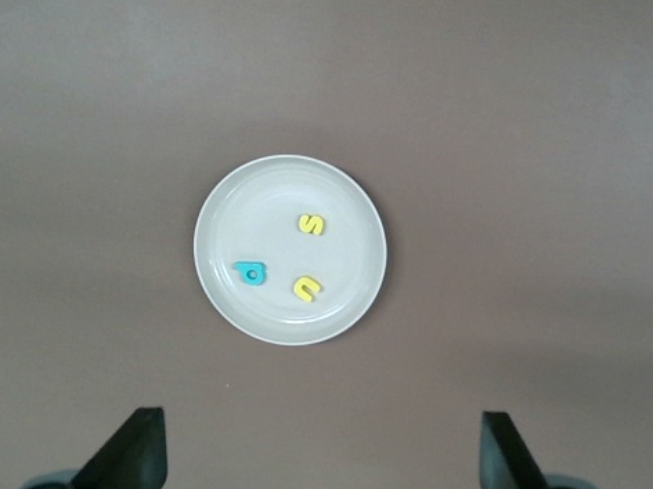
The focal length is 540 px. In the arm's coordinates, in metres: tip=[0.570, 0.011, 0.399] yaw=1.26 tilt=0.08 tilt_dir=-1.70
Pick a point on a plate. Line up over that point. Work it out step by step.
Plate: at (291, 246)
Spot straight below the gripper: (378, 238)
Error right in the picture ≈ -0.092 m
Error up in the picture ≈ -0.010 m
Picture right, in the arm's axes = (cos(yaw), sin(yaw)) = (cos(1.26), sin(1.26)) = (0.306, 0.952)
Picture up, in the arm's axes = (-sin(yaw), cos(yaw)) = (-0.952, 0.306)
Move = error right × picture right + error up × picture up = -0.092 × (0.306, 0.952) + (-0.010) × (-0.952, 0.306) = (-0.019, -0.091) m
Target = tip + move = (0.570, 0.011) + (-0.019, -0.091) = (0.551, -0.080) m
Length of the move = √((-0.019)² + (-0.091)²) = 0.093 m
Lined up before the move (within 0.02 m)? 0.093 ≥ 0.02, so no
